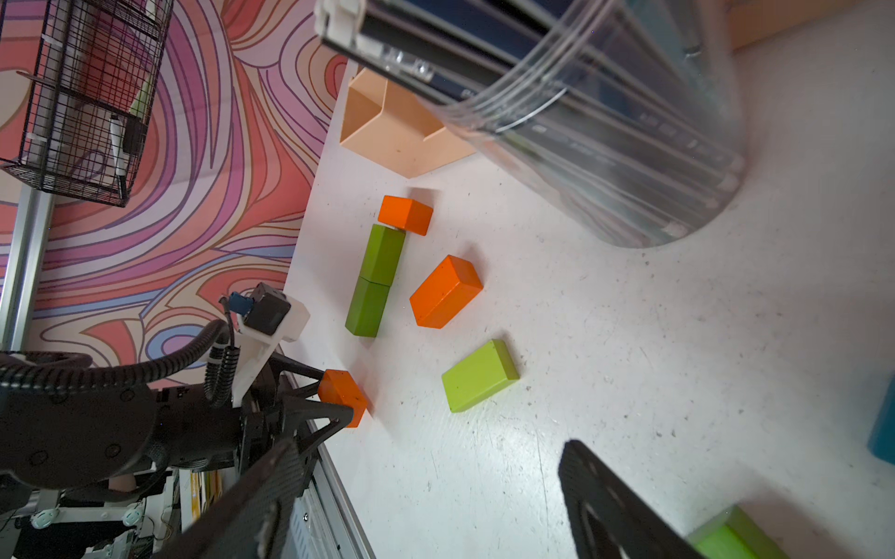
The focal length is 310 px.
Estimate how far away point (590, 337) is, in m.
0.20
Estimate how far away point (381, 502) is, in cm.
31.2
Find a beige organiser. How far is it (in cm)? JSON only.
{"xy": [393, 132], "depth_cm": 28.3}
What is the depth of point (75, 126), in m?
0.45
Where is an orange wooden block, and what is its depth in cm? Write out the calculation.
Pixel: (337, 391)
Edge pixels: (323, 376), (363, 413)
Span in pixels = √((363 − 323)² + (413 − 376)²) = 54 px
Real span ≈ 6.1 cm
Distance = focal length × real span ÷ span in pixels = 310 × 6.1 ÷ 54 = 35.0 cm
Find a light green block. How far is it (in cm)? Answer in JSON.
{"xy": [483, 373], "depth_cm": 23.2}
